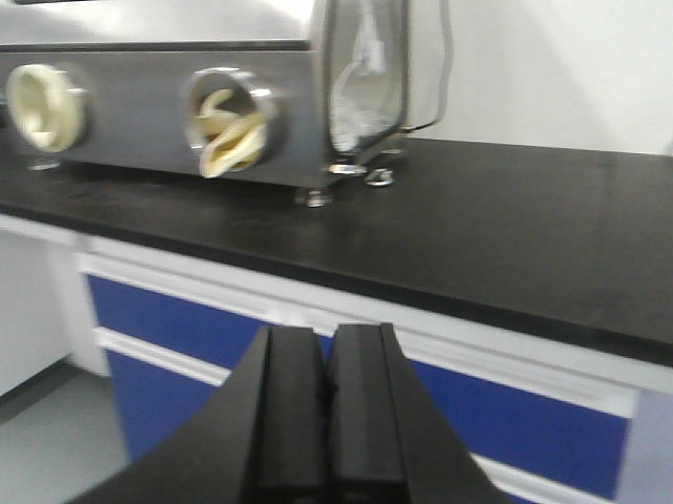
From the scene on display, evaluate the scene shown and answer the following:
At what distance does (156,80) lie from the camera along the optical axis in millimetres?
831

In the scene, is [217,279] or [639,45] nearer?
[217,279]

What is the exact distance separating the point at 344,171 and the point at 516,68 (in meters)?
0.56

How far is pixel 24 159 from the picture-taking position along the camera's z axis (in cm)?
117.1

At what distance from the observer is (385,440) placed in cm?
8.2

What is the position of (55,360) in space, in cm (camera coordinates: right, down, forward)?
(-83.5, 41.0, 161.6)

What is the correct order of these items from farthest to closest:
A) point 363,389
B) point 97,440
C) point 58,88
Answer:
point 97,440, point 58,88, point 363,389

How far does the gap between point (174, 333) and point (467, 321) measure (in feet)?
1.57

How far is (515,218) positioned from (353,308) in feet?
0.94

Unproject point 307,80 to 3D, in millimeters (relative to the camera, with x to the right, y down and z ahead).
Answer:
(-24, -208, 726)

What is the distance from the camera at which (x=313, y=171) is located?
0.78 meters

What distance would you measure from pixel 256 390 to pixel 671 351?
1.525 feet

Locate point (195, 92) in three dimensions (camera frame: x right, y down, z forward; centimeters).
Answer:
(-19.8, -20.7, 79.1)

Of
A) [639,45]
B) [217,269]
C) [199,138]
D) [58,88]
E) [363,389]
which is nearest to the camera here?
[363,389]

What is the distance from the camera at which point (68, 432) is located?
1.43 metres

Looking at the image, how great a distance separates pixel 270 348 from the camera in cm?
11.2

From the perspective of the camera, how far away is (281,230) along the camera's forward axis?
0.71 meters

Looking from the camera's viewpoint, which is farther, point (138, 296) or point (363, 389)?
point (138, 296)

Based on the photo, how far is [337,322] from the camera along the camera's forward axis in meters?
0.61

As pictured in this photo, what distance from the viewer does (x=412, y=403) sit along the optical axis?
0.299ft

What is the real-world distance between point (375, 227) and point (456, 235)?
109mm

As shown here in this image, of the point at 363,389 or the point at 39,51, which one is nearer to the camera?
the point at 363,389

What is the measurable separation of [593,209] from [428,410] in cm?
76.2
